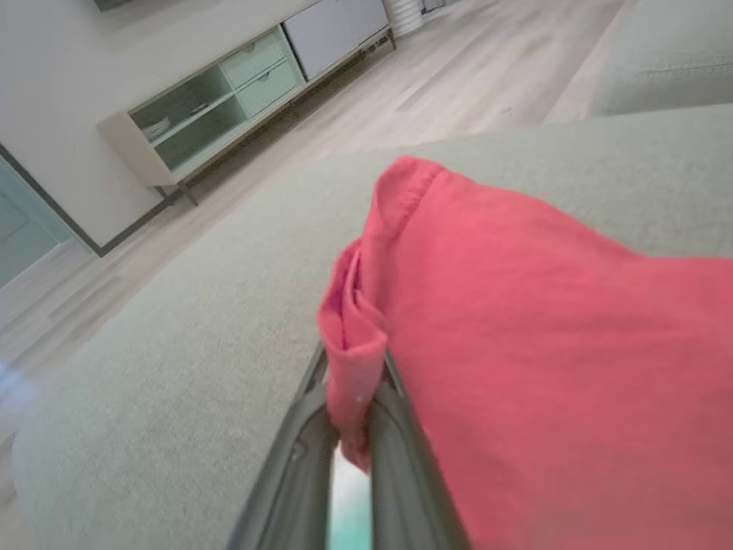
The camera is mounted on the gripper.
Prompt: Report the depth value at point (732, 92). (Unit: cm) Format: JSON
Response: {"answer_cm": 38.0}

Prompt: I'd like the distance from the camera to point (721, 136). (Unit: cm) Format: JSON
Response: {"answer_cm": 22.6}

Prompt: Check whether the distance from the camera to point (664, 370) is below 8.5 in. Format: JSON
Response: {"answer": true}

